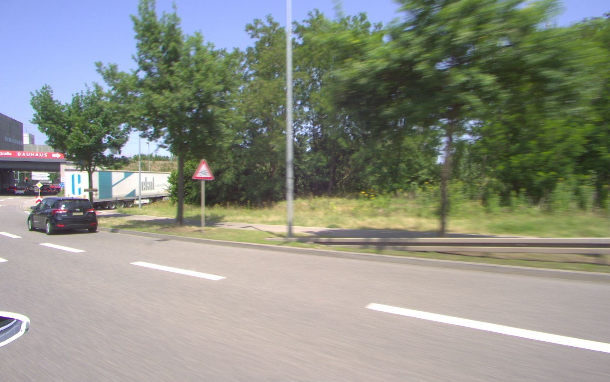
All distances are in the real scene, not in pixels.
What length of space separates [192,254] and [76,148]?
14143mm

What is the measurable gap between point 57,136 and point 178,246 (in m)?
13.3

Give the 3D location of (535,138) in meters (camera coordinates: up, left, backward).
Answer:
(2.50, -10.36, -14.04)

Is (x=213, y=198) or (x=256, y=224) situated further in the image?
(x=213, y=198)

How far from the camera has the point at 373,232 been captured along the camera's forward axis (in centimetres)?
1181

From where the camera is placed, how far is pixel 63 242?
10.8m

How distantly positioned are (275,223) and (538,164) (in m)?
12.1

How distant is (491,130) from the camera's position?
603 inches

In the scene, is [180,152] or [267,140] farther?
[267,140]

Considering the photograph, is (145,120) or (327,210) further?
(327,210)

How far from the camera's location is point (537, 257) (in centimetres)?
706

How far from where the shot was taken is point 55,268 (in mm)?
6897

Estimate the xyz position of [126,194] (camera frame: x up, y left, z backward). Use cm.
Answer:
(24, 1977, -3447)

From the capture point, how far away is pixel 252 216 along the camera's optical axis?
17.8 metres

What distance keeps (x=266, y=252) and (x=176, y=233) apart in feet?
16.9

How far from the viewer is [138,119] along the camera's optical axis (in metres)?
12.6

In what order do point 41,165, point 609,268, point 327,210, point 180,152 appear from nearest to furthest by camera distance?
point 609,268 → point 180,152 → point 327,210 → point 41,165

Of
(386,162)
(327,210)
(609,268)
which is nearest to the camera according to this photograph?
(609,268)

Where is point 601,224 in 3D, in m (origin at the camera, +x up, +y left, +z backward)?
(-0.87, -9.62, -10.14)

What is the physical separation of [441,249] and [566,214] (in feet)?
31.3

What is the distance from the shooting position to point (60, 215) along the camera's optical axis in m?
12.9

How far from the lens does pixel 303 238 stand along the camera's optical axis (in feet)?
34.1

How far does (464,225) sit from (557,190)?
4794mm
